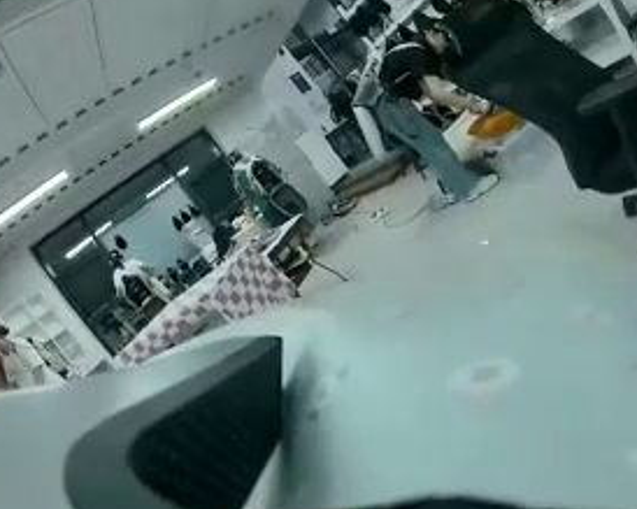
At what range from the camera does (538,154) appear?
6.539 ft

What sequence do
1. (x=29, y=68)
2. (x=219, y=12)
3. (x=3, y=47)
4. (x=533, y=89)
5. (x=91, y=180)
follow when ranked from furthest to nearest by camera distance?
(x=91, y=180) > (x=219, y=12) > (x=29, y=68) > (x=3, y=47) > (x=533, y=89)

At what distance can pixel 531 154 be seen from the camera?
200.1 centimetres

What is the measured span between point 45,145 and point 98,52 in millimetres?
1273

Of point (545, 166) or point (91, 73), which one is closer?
point (545, 166)

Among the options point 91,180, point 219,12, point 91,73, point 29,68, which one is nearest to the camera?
point 29,68

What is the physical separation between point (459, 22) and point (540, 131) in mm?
1392

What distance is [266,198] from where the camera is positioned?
3.866m

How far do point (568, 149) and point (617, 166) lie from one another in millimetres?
152

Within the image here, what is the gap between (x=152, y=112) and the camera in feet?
11.952

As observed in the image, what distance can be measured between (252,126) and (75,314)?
376.7 centimetres

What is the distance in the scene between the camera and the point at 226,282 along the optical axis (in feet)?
5.821

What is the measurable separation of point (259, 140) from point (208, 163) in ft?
3.088

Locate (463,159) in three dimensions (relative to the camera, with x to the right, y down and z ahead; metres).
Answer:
(1.067, -0.656, 2.375)

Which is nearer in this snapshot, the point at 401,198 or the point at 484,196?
the point at 484,196

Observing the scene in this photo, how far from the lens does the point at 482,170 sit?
93.54 inches

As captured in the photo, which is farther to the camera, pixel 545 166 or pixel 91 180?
pixel 91 180

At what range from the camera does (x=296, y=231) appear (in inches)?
101.91

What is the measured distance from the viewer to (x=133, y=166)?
4.375 metres

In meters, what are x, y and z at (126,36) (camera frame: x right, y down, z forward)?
(-1.754, -1.891, 2.464)

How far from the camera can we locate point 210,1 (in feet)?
9.290

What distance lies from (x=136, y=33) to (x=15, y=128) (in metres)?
1.466

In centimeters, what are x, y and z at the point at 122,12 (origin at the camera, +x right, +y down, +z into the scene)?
(-162.6, -189.1, 213.7)
